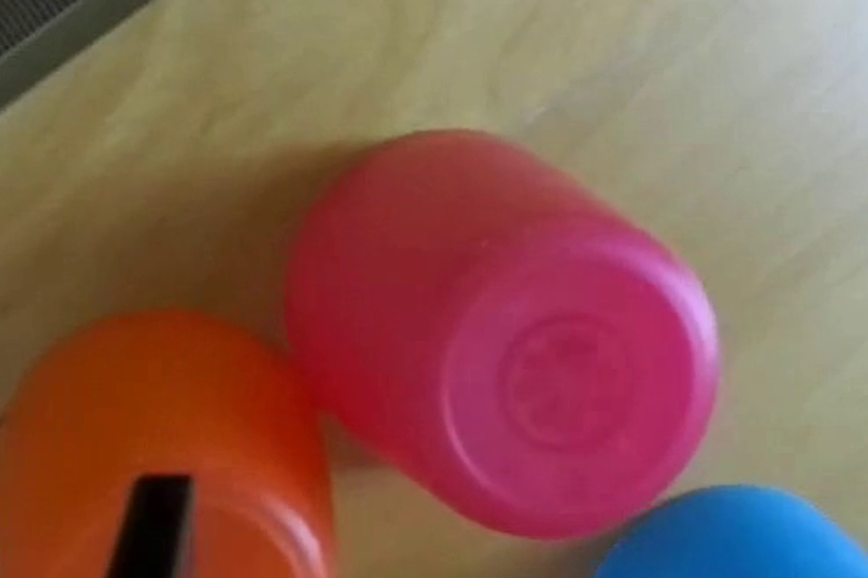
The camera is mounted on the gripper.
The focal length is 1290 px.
the pink cup at 503,327 width, estimated (metres): 0.056
